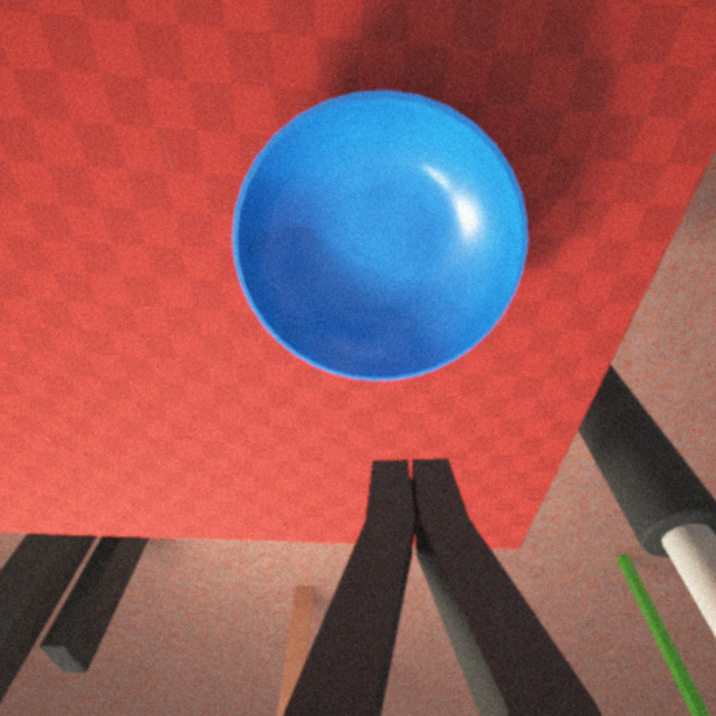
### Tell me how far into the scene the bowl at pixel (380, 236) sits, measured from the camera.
11.0 in

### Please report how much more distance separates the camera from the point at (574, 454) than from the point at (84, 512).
37.3 in

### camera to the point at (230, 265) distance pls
11.8 in

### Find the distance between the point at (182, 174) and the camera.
10.5 in

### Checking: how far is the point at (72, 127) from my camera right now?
10.1 in

